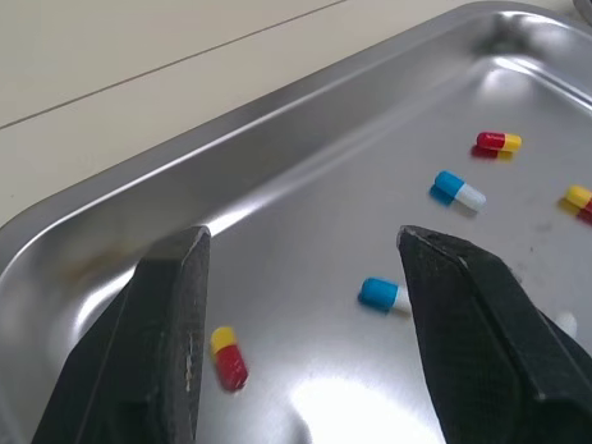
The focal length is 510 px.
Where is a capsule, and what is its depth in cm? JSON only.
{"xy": [229, 361], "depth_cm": 15.1}
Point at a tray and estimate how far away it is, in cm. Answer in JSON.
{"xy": [306, 178], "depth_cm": 20.5}
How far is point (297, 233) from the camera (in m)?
0.19
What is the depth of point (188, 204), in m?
0.18
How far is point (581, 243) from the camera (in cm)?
19.4
